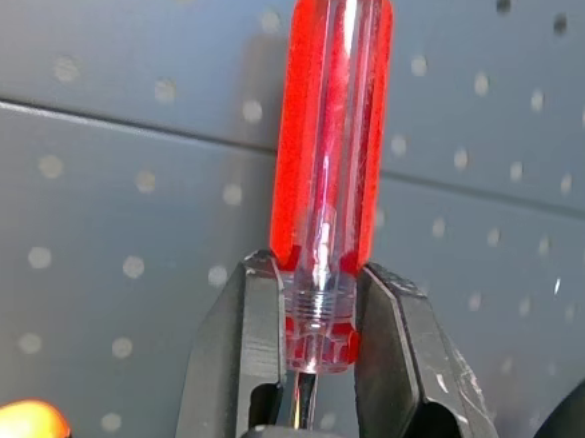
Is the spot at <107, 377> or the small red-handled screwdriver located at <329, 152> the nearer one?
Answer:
small red-handled screwdriver located at <329, 152>
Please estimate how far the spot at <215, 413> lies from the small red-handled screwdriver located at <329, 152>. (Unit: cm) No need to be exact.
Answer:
6
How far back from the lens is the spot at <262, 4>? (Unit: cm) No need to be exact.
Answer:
14
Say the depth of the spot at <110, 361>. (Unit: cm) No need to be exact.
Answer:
15
